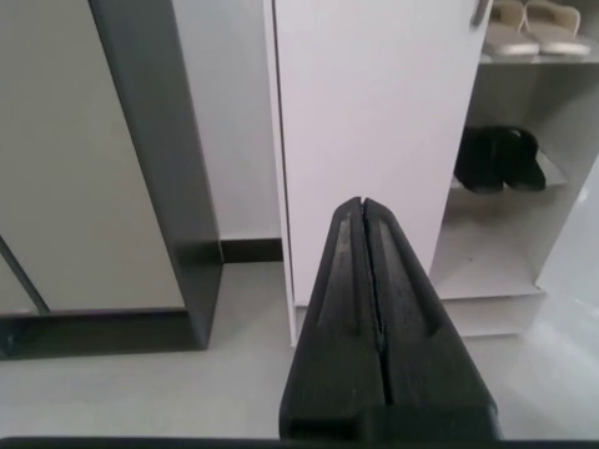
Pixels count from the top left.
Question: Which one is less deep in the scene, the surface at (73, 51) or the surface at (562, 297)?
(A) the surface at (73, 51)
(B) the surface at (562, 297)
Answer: A

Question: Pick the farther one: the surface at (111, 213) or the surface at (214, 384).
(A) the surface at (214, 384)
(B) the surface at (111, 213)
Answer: A

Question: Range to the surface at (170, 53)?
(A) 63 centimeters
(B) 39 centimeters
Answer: A

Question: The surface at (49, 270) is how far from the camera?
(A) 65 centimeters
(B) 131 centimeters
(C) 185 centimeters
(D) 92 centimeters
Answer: A

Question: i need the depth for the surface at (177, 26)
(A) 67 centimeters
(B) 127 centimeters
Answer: A

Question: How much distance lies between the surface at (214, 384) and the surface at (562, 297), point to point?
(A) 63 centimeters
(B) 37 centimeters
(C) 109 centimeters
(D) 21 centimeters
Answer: A

